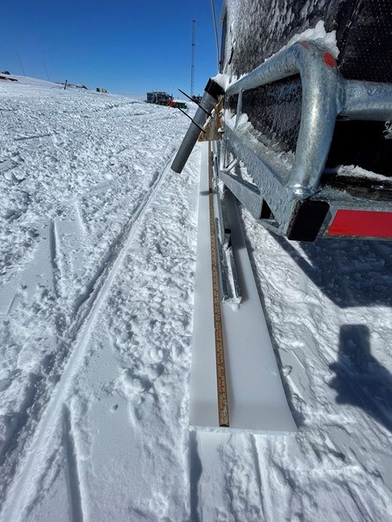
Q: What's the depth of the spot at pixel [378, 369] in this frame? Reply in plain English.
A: It's 100.4 cm away.
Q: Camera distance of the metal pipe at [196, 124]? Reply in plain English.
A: That's 162.2 cm.
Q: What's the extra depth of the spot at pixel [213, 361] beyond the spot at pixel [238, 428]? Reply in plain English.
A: Roughly 13.5 cm.
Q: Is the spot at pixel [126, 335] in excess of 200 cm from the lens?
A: No.
